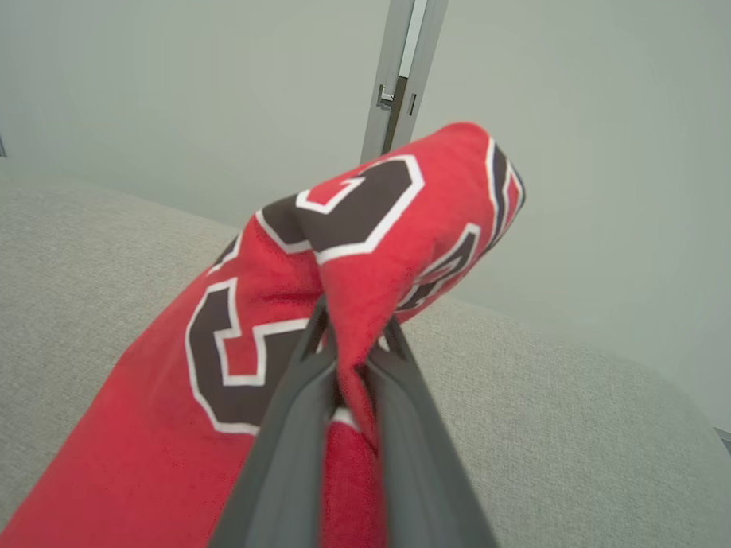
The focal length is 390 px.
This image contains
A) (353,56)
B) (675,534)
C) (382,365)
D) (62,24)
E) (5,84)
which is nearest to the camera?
(382,365)

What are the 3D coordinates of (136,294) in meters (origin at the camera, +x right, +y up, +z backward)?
(-0.188, -0.017, -0.309)

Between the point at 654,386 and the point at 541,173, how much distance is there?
1.300 ft

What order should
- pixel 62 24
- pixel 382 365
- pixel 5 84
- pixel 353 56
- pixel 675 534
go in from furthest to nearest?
pixel 5 84, pixel 62 24, pixel 353 56, pixel 675 534, pixel 382 365

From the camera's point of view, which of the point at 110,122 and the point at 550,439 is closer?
the point at 550,439

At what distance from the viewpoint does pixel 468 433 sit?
29.0cm

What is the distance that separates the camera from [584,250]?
0.733 meters

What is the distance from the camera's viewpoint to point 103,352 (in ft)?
0.858

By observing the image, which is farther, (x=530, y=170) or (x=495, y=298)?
(x=495, y=298)

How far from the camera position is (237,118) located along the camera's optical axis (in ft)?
2.486

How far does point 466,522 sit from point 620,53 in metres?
0.707

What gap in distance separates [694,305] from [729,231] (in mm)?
150

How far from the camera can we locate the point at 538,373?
0.362 m

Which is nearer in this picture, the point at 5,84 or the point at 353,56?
the point at 353,56

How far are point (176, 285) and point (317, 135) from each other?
1.651ft

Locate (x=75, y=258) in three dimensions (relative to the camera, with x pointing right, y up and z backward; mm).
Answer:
(-255, 14, -325)

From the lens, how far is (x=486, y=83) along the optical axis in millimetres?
627

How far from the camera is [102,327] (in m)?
0.277

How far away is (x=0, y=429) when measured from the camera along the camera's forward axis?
20.9 cm

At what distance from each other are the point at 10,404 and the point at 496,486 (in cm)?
31.3

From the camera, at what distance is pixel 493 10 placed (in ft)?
1.887

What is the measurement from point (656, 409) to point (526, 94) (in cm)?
47.5

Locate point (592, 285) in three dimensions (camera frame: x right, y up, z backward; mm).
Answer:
(426, -21, -766)
